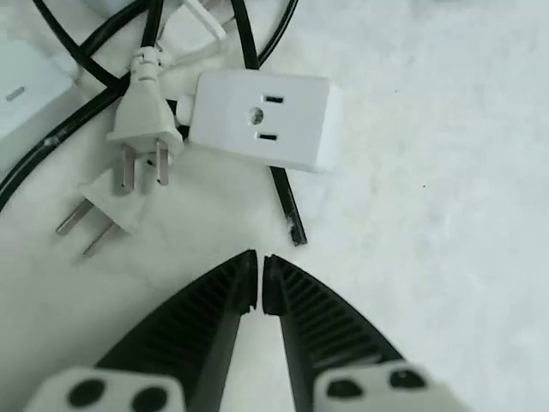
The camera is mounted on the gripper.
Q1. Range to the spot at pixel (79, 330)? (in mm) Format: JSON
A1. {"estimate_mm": 138}

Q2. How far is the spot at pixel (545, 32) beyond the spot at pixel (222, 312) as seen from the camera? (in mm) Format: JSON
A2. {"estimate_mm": 75}

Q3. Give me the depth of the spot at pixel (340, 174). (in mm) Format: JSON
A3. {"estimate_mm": 154}

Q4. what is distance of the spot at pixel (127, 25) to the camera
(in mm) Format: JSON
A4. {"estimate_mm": 160}

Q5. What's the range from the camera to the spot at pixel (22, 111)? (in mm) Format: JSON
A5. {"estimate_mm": 139}

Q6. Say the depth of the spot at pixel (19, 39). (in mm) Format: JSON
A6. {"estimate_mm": 155}

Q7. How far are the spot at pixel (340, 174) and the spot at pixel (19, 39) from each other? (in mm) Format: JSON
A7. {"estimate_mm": 139}

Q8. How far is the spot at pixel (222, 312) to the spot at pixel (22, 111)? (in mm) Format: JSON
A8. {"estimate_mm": 105}

